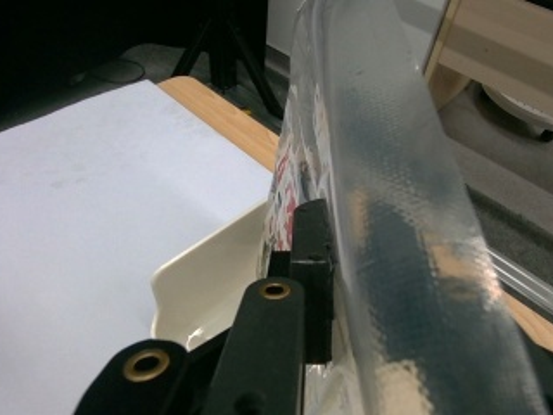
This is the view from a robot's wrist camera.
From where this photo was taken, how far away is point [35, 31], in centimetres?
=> 129.7cm
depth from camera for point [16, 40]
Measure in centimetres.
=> 128.3cm
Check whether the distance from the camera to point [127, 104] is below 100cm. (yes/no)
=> yes
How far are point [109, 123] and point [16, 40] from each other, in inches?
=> 43.4in
